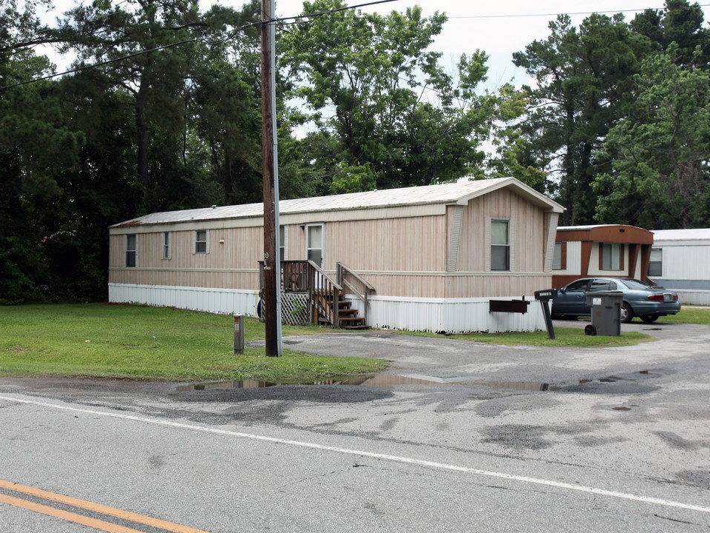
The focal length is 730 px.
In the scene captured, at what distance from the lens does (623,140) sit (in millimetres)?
48203

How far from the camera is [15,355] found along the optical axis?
15.2 metres

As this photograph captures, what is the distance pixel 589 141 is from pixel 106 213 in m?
37.1

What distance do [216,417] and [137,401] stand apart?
1.69 metres

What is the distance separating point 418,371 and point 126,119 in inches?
1104

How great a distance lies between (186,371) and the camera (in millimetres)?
12526

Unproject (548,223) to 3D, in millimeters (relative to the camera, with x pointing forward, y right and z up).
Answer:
(21717, 5704, 1276)

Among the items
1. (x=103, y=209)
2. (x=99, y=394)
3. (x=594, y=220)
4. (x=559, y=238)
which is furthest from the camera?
(x=594, y=220)

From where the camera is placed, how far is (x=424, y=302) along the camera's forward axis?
1943 cm

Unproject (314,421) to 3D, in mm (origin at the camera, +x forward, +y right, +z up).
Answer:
(8518, -469, -1800)

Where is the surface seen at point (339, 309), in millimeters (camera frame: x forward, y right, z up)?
(20918, -454, -1234)

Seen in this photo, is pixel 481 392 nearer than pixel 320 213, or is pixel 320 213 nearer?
pixel 481 392

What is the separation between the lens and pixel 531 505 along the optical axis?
5.34 m

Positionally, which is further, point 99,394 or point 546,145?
point 546,145

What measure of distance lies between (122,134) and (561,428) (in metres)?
32.2

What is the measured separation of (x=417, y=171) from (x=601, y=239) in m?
15.5

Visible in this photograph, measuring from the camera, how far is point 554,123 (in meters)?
57.8

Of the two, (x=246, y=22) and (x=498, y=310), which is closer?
(x=498, y=310)

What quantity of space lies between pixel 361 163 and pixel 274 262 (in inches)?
1071

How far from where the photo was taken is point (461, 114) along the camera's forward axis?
41.0m

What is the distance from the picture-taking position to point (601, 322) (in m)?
18.6

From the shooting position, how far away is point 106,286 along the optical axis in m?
34.1

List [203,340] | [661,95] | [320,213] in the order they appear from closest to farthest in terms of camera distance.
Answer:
[203,340] < [320,213] < [661,95]
